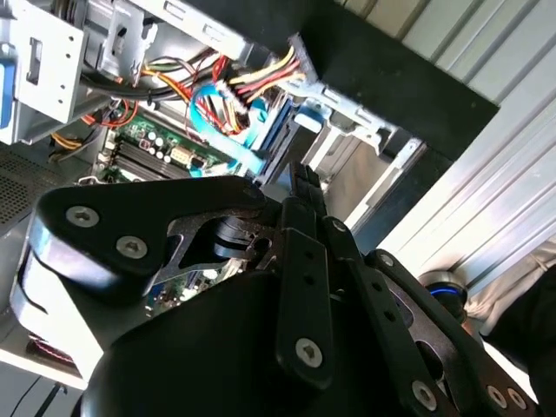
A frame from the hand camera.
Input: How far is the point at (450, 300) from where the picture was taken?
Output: 431 millimetres
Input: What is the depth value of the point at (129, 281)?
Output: 70 millimetres
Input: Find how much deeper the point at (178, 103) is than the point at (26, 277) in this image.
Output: 294 millimetres
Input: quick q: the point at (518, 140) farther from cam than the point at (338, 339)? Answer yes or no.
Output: yes
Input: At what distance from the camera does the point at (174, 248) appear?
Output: 97 millimetres
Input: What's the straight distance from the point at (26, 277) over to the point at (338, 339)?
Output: 73 millimetres
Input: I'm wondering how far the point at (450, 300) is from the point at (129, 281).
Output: 451 millimetres
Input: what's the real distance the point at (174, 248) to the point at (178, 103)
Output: 311 millimetres
